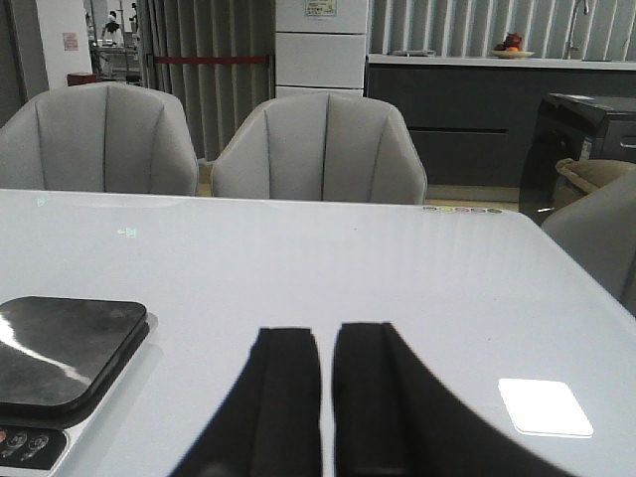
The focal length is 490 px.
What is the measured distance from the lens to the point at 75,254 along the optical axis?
2.129ft

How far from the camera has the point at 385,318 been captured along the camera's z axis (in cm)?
52.3

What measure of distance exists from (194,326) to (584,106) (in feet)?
5.539

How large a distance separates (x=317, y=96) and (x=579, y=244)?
66.9 centimetres

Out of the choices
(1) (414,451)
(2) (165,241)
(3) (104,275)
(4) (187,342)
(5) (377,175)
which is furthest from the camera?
(5) (377,175)

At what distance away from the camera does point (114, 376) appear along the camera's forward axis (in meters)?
0.379

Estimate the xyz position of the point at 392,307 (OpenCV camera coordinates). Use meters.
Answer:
(0.085, 0.089, 0.543)

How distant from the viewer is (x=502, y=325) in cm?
51.7

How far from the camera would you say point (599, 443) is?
368 mm

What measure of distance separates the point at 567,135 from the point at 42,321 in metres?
1.803

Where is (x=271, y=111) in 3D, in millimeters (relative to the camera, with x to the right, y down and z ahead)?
(-100, -266, 1132)

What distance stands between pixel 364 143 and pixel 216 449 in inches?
41.85

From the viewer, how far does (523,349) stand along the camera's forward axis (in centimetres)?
48.0

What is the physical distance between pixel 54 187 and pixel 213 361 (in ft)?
2.932

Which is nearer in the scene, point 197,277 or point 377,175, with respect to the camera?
point 197,277

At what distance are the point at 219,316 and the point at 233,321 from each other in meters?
0.019

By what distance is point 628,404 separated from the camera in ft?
1.344

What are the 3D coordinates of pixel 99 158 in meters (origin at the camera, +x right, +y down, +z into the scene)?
(-0.511, -0.163, 1.171)

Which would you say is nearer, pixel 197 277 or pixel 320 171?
pixel 197 277

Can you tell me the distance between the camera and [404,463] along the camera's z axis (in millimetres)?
78

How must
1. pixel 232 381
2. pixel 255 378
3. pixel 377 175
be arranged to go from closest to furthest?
pixel 255 378 < pixel 232 381 < pixel 377 175

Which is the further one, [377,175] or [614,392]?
[377,175]

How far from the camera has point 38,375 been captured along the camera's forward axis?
1.185ft
